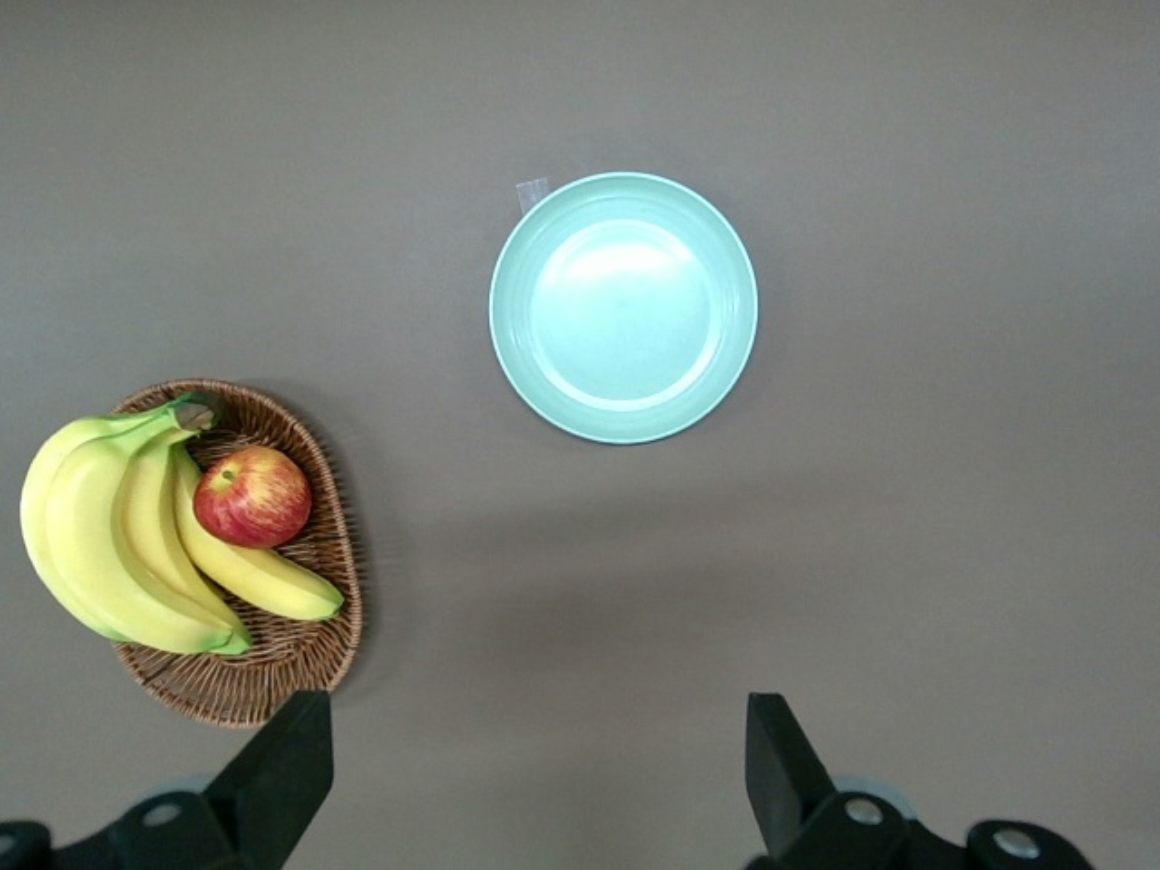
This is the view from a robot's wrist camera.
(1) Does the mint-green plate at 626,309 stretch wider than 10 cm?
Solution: yes
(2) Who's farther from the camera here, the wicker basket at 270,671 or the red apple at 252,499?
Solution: the wicker basket
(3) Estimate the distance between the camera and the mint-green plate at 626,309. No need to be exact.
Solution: 53 cm
